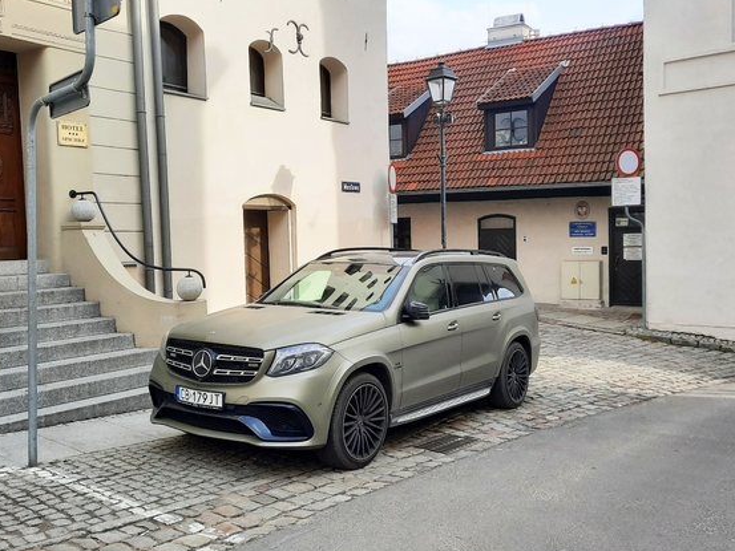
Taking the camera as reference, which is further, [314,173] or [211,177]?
[314,173]

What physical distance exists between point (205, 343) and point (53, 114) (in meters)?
2.15

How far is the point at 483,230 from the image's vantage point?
21.7 meters

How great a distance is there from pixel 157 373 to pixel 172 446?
691 mm

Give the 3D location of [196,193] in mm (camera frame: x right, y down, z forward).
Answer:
(-2678, -1287, 12043)

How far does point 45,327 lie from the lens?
8.65 metres

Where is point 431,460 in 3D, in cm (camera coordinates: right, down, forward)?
(55, 158, 657)

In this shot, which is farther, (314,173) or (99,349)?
(314,173)

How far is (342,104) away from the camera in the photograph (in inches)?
608

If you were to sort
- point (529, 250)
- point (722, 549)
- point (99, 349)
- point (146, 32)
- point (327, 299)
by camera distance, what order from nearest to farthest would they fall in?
point (722, 549) → point (327, 299) → point (99, 349) → point (146, 32) → point (529, 250)

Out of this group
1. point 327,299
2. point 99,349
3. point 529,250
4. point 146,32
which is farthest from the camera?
point 529,250

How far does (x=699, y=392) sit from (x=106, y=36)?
9300mm

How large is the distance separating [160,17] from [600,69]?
1349 centimetres

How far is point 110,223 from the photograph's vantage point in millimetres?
10703

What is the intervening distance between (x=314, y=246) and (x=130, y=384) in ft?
21.9

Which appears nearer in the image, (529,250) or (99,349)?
(99,349)

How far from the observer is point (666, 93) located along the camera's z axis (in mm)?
14654

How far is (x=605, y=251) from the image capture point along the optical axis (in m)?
19.8

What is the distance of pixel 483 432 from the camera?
756cm

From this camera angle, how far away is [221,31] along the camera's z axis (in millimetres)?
12415

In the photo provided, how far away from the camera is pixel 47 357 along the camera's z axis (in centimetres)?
828

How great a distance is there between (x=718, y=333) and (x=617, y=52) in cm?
985

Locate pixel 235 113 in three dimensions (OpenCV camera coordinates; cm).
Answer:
(-217, -268, 1275)
